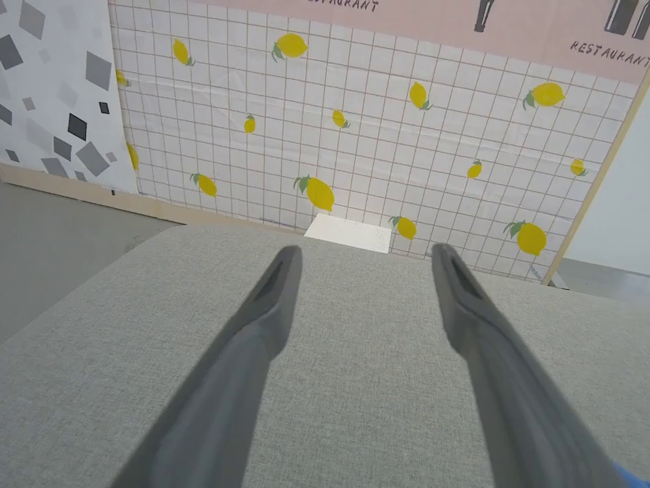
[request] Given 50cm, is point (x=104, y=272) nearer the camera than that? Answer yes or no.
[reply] Yes.
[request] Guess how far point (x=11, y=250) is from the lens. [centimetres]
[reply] 95.5cm.
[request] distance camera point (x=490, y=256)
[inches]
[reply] 36.0in.
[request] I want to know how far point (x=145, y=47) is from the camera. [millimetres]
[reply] 847mm.
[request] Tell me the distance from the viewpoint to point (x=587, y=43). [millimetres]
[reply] 622mm.
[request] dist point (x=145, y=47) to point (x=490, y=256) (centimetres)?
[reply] 108.5cm.
